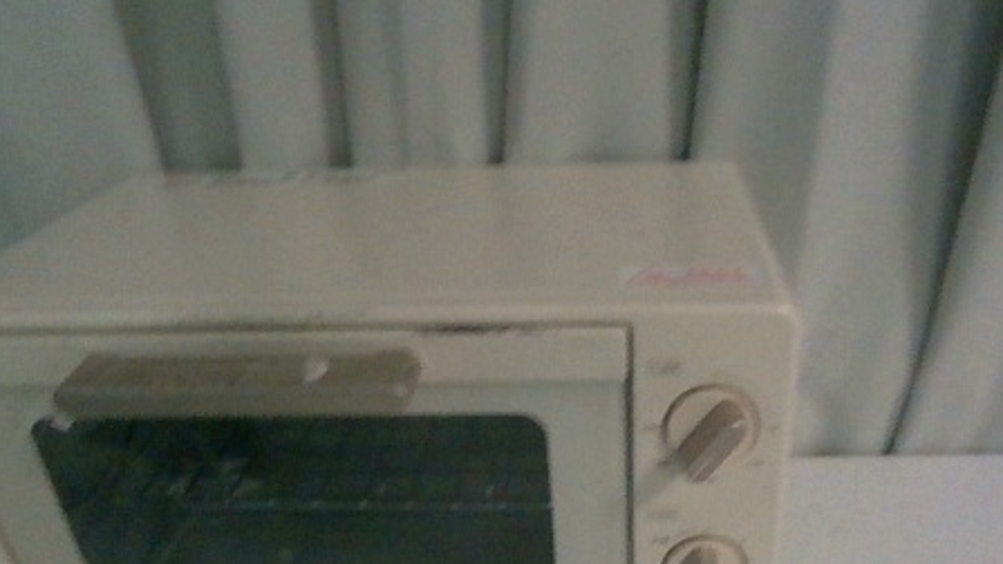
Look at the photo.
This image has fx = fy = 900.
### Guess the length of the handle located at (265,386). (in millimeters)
135 mm.

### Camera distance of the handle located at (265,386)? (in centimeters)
32.4 cm.

